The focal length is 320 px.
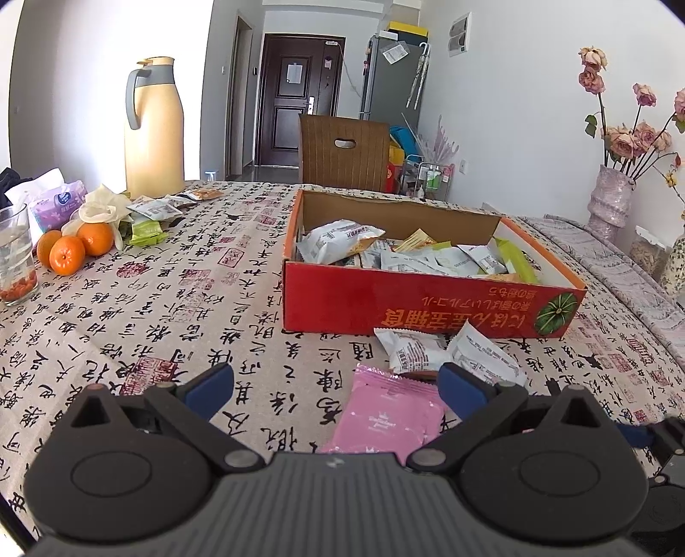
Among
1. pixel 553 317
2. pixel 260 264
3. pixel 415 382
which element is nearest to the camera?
pixel 415 382

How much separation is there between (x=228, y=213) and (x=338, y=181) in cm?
78.9

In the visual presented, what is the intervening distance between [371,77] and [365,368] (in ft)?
10.238

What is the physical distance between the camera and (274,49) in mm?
3648

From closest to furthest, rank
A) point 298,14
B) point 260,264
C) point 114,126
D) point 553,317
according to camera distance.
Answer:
point 553,317
point 260,264
point 114,126
point 298,14

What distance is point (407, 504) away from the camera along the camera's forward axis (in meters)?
0.046

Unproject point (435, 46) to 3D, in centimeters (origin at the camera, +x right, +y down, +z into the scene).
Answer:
(90.1, -219.2, 221.3)

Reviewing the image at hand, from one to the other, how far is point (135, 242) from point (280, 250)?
20.5cm

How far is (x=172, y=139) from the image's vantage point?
0.549m

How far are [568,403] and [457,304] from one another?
0.673 feet

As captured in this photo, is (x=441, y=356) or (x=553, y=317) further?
(x=553, y=317)

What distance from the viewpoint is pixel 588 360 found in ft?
0.907

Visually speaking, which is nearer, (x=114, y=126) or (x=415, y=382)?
(x=415, y=382)

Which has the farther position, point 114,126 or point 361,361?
point 114,126

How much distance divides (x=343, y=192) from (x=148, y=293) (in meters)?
0.531

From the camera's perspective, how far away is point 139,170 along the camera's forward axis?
53.6cm

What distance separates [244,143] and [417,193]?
8.887ft

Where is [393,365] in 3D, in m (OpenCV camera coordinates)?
(0.041, 0.057, 0.227)

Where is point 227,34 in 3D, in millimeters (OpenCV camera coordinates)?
(-1090, -2501, 2308)

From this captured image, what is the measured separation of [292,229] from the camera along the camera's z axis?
0.302 m

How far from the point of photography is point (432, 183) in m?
1.956

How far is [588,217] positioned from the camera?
2.751ft

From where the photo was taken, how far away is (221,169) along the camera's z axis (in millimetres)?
3138
